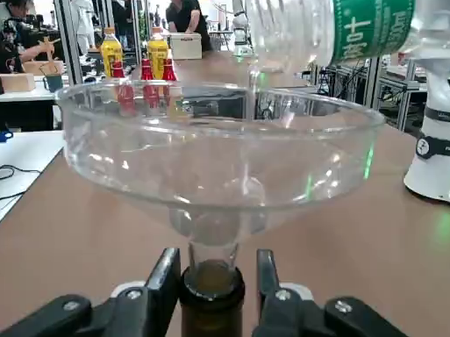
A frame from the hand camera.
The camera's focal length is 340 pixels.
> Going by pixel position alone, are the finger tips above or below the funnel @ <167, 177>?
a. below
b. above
a
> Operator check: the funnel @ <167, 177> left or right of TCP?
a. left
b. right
a
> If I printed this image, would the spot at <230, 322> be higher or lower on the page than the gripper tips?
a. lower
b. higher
a
